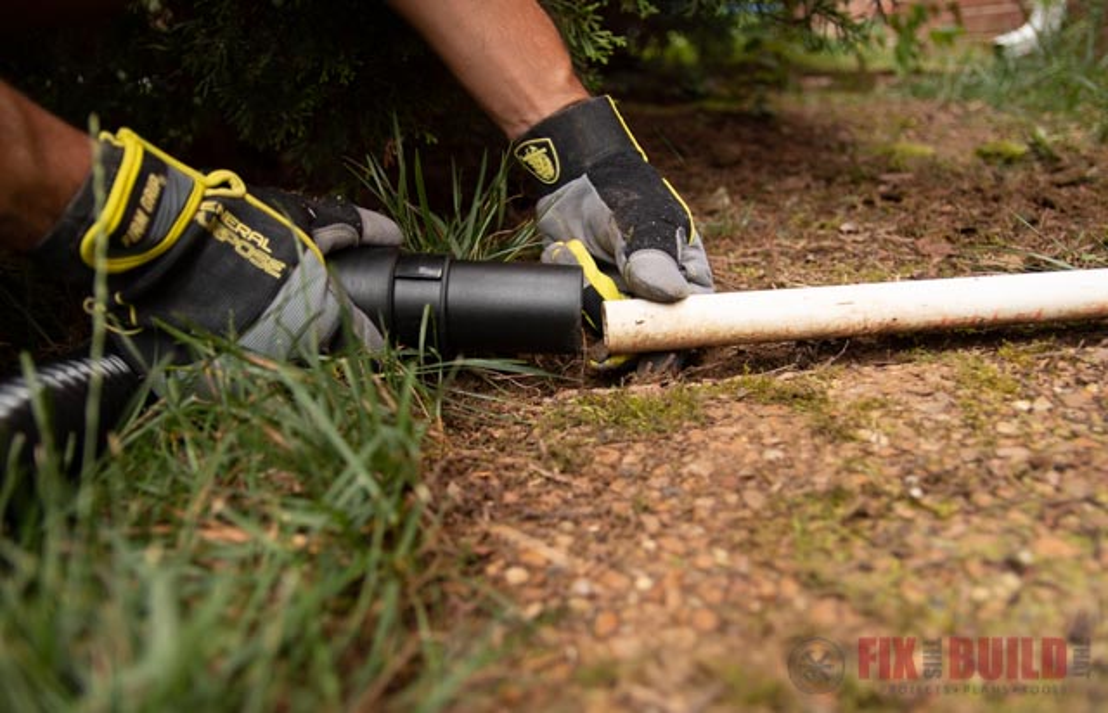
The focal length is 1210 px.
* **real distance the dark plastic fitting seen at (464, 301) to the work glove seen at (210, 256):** 0.174 m
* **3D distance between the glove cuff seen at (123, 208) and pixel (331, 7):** 0.309 m
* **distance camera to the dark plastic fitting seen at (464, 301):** 0.846 m
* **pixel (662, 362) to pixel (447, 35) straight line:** 0.305 m
